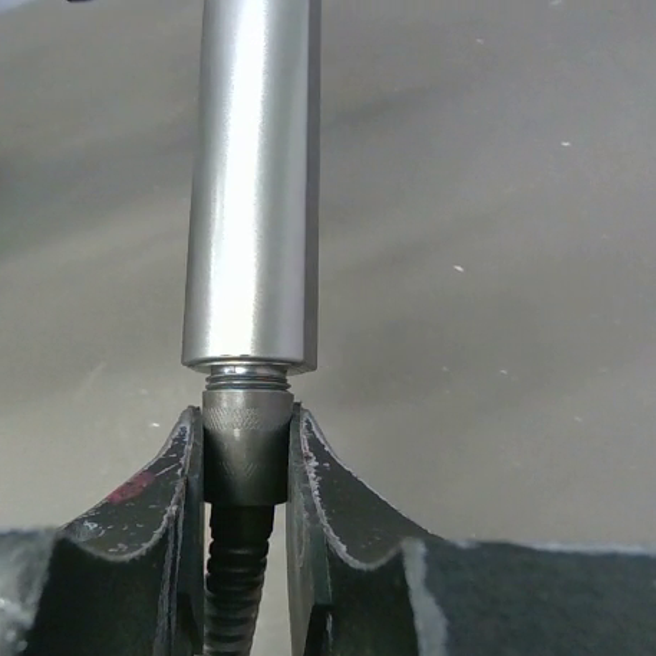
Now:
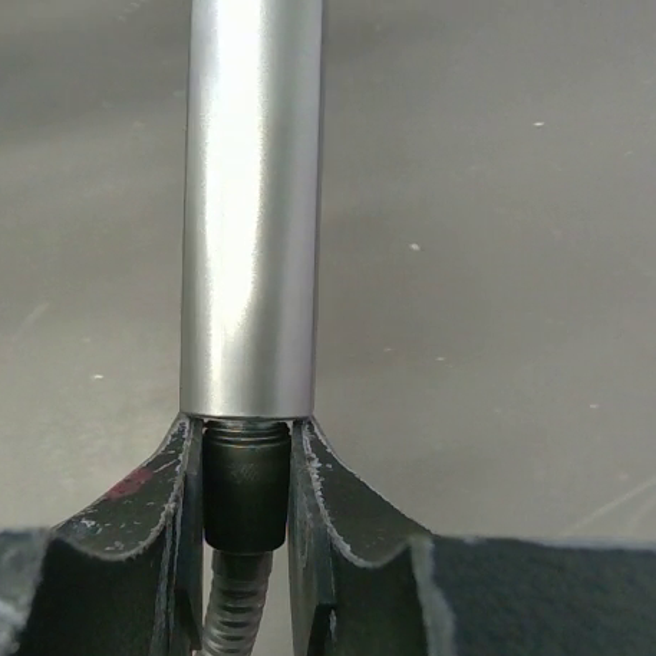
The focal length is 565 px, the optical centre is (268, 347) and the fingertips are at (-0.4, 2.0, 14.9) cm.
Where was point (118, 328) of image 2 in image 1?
[171, 378]
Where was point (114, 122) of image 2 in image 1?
[163, 202]
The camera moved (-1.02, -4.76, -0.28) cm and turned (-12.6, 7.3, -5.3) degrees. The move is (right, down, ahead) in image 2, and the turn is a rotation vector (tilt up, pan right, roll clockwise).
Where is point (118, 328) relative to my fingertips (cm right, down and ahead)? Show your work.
In image 1: (171, 378)
Lens distortion: small
With the camera's turn undone = (171, 378) rotated by (12.6, -7.3, 5.3) degrees = (96, 239)
Parallax in y = 239 − 328 = -89 px
Pixels from centre = 239 − 347 = -108 px
Depth = (focal length × move down − pixels from centre × move ahead) / parallax = (565 × (-4.76) − (-108) × (-0.28)) / (-89) = (-2689.4 − 30.24) / (-89) = -2719.64 / (-89) = 30.6 cm
Right of the camera = (x − centre x) × depth / focal length = (118 − 268) × 30.6 / 565 = -8.1 cm
Down from the camera = (y − centre y) × depth / focal length = (328 − 347) × 30.6 / 565 = -1.0 cm
Offset = (right, down, depth) − fingertips = (-8.1, -1.0, 30.6) − (-0.4, 2.0, 14.9) = (-7.7, -3.0, 15.7) cm
Would closing now pinch that exact spot? no
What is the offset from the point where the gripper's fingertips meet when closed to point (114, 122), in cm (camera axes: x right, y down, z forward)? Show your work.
In image 1: (163, 202)
Lens distortion: small
With the camera's turn undone = (163, 202) rotated by (12.6, -7.3, 5.3) degrees = (95, 37)
Parallax in y = 37 − 122 = -85 px
Pixels from centre = 37 − 347 = -310 px
Depth = (focal length × move down − pixels from centre × move ahead) / parallax = (565 × (-4.76) − (-310) × (-0.28)) / (-85) = (-2689.4 − 86.8) / (-85) = -2776.2 / (-85) = 32.7 cm
Right of the camera ≈ -9.0 cm
Down from the camera ≈ -13.2 cm
Offset = (right, down, depth) − fingertips = (-9.0, -13.2, 32.7) − (-0.4, 2.0, 14.9) = (-8.6, -15.2, 17.8) cm
Would closing now pinch that exact spot? no
